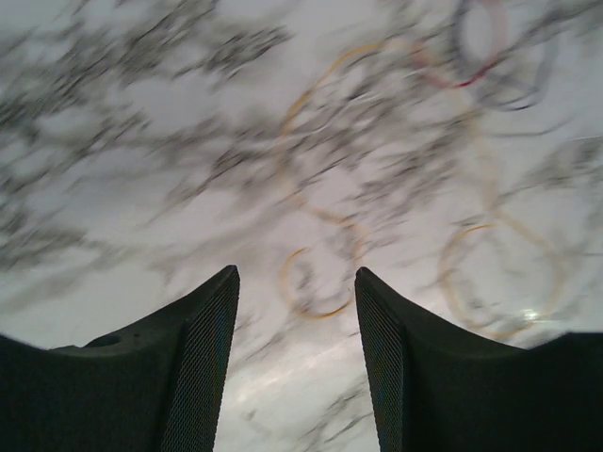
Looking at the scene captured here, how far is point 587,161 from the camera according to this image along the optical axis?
0.33 meters

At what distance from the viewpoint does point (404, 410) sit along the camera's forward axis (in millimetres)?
78

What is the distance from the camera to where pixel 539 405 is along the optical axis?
0.04m

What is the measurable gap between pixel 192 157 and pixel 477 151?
229 millimetres

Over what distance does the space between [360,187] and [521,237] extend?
156 mm

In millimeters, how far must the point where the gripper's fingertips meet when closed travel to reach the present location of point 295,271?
131

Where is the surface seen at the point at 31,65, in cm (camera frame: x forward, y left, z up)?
(23.6, 17.4, 10.5)

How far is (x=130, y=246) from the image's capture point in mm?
254

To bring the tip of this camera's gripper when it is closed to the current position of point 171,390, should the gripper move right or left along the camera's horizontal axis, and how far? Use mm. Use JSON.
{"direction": "left", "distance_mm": 19}

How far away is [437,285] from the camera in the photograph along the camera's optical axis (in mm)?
305

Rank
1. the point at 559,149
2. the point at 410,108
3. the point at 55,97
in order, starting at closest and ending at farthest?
the point at 55,97 < the point at 410,108 < the point at 559,149

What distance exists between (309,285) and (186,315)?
0.637 feet

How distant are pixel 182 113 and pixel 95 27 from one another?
0.08 meters

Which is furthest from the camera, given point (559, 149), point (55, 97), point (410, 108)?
point (559, 149)

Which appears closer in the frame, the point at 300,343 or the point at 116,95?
the point at 116,95

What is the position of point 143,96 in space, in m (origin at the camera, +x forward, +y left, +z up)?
(0.251, 0.108, 0.090)

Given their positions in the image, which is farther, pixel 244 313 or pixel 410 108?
pixel 410 108

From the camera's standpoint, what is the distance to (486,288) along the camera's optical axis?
1.035ft

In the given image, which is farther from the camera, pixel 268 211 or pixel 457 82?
pixel 457 82

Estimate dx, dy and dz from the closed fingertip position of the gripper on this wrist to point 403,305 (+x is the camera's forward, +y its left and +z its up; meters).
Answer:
(-0.048, -0.035, -0.004)

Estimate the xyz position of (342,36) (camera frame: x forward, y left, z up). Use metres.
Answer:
(0.279, -0.031, 0.145)

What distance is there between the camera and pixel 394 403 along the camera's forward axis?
86 millimetres

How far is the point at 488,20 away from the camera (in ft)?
1.00

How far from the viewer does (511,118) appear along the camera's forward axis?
1.026 feet

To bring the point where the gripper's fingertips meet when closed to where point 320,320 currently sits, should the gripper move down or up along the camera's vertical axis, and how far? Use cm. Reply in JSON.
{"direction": "down", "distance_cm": 5.4}

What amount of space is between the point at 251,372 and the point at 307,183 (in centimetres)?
14.8

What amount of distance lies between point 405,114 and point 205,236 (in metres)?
0.18
